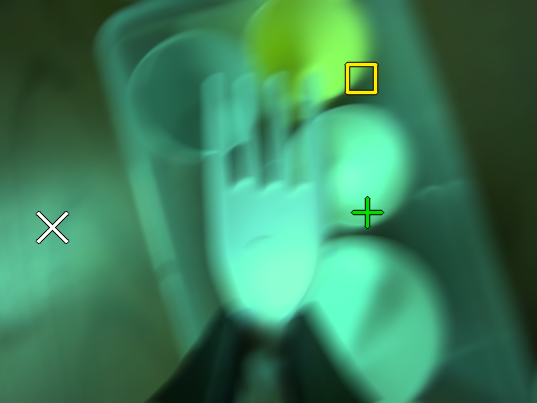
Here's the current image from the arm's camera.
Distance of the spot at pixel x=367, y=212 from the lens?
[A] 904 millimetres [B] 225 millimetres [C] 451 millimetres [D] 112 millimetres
B
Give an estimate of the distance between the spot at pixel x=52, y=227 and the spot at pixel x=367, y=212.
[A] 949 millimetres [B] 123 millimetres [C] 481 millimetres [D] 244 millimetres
D
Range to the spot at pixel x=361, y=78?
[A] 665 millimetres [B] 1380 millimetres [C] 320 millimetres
C
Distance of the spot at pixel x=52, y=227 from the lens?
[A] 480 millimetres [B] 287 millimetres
B
